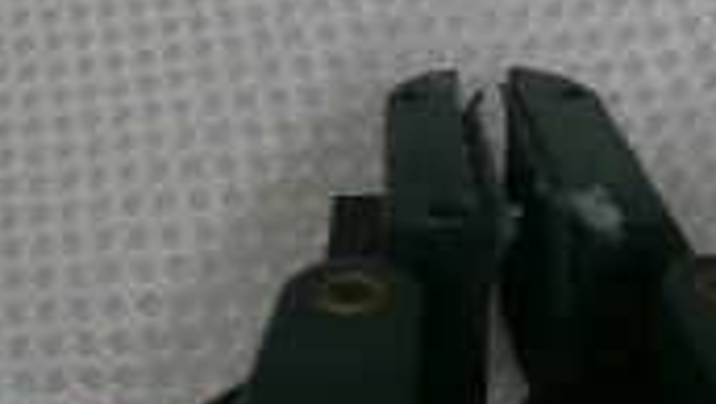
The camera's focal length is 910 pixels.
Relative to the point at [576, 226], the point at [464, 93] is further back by 4.2 cm.
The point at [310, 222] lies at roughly 11.3 cm from the camera.
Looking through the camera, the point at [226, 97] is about 12.0 cm away.
